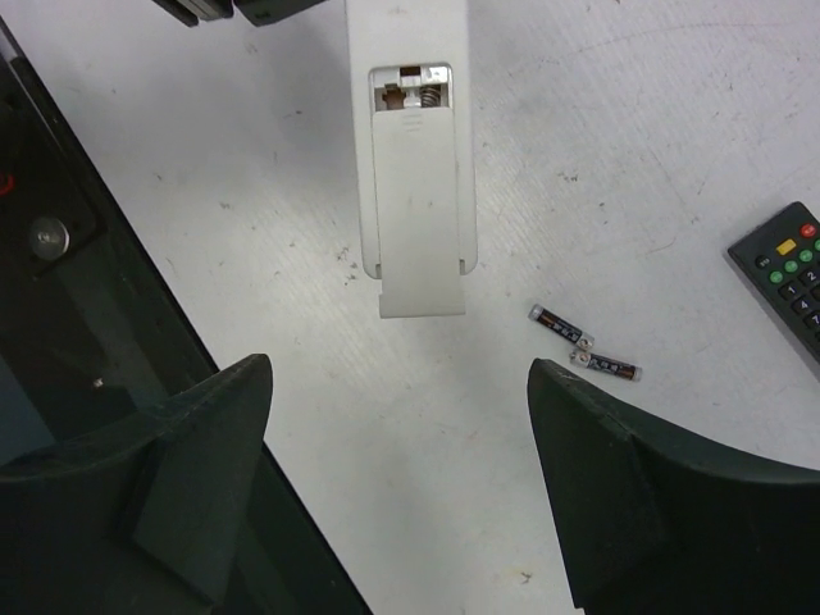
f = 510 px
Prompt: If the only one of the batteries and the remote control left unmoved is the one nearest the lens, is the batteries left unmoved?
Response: No

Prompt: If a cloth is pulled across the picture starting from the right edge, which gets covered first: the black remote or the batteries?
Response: The black remote

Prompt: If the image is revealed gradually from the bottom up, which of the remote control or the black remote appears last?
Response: The remote control

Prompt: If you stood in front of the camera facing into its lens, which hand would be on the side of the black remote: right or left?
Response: Left

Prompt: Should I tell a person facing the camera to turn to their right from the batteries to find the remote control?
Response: Yes

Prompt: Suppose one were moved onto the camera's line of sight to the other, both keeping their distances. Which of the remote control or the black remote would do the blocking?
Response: The remote control

